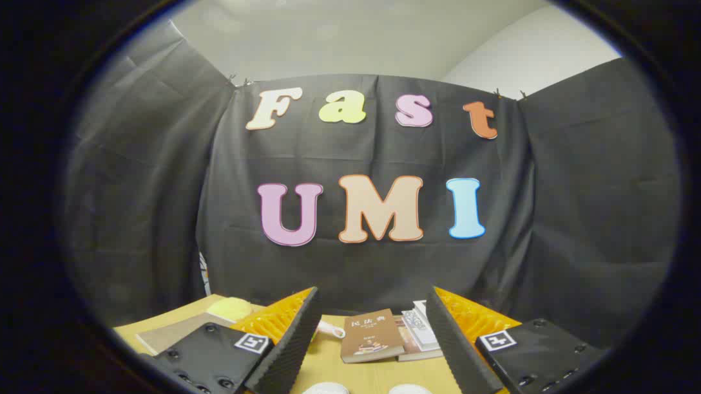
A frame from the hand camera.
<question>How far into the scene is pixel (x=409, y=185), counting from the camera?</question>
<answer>36.2 in</answer>
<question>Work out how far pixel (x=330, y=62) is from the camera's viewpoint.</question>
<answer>79.4 in</answer>
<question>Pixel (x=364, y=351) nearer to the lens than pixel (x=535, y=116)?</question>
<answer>Yes</answer>
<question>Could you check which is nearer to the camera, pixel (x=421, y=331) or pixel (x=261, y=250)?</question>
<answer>Pixel (x=421, y=331)</answer>
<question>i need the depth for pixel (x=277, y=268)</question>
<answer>34.4 in</answer>
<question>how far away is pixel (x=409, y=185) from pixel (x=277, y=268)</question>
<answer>29.2 in</answer>
